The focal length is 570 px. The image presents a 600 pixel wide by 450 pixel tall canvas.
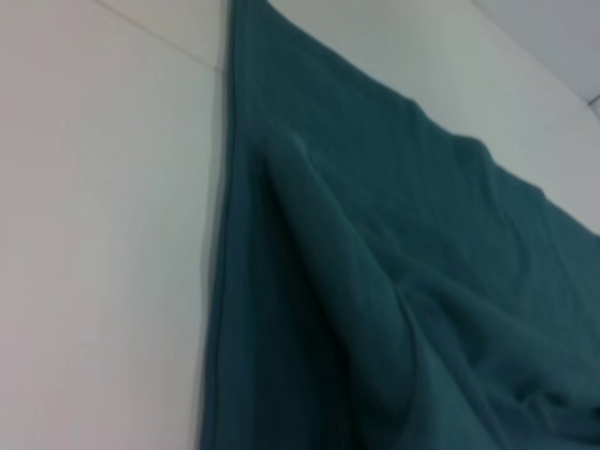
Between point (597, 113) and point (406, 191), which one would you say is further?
point (597, 113)

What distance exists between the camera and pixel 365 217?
13.82 inches

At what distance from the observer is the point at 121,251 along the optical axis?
0.222 metres

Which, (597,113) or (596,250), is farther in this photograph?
(597,113)

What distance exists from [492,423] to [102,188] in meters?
0.238

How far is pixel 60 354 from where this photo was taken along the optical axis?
0.185 m

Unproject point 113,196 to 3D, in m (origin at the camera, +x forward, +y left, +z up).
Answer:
(0.235, 0.074, 0.013)

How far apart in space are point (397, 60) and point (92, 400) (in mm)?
466

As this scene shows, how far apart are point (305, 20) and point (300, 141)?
0.168 meters

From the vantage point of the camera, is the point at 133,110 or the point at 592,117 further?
the point at 592,117

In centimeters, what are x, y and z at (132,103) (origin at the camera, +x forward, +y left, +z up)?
(27.6, 7.8, 6.0)

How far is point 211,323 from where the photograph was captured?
0.229 meters

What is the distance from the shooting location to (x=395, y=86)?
1.684 feet

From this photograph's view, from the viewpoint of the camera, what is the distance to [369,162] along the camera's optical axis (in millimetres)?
398

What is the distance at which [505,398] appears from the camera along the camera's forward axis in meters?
0.337

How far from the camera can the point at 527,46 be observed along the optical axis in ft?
3.372

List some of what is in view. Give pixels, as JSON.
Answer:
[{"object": "shirt", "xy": [375, 310]}]

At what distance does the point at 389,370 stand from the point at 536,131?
59.6 centimetres
